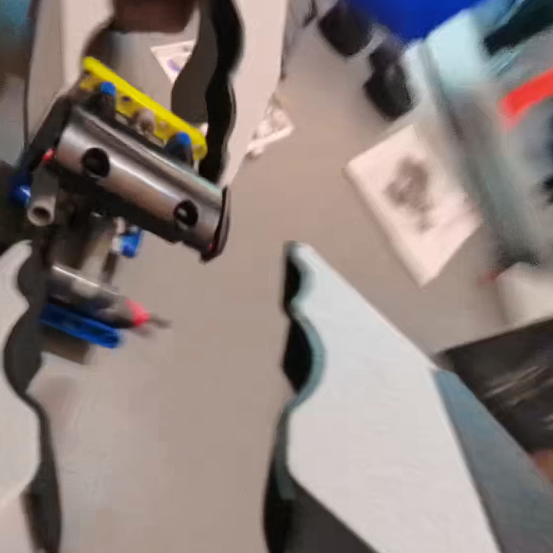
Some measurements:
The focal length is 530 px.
quick check: point (229, 105) or point (377, 548) closer to cam?
point (377, 548)
Which is more close to camera, point (357, 447) or point (474, 281)?
point (357, 447)
What distance is point (548, 239) from the camera at?
65.1 centimetres
